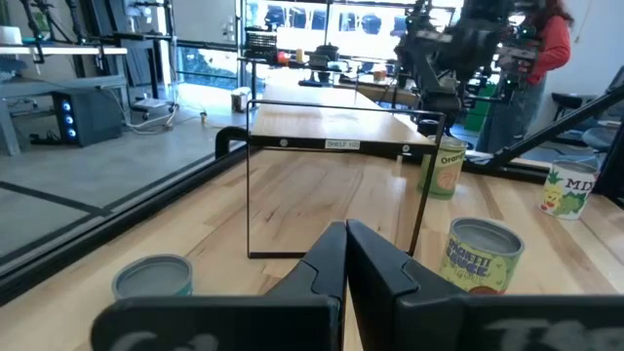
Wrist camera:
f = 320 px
Prompt: Relative to the gripper's current aim, how far over and up or down is the grey-topped can near (152, 278)? Tell me briefly.
Response: Roughly 15.9 centimetres left and 12.8 centimetres down.

Prompt: Along the direction of approach, how far does the grey-topped can near (152, 278) lie ahead of the tips? Answer in a sentence.
Response: The grey-topped can near (152, 278) is 14.2 centimetres ahead.

Prompt: Based on the wrist camera image, which vertical direction must the end effector shift to point directly at the green-labelled can near (483, 253)? Tell me briefly.
Response: Down.

Prompt: Tell me how far into the scene the green-labelled can near (483, 253) sits, measured from the camera. Tell me briefly.
Response: Depth: 27.1 centimetres.

Prompt: The green-labelled can near (483, 253) right of the gripper?
Response: yep

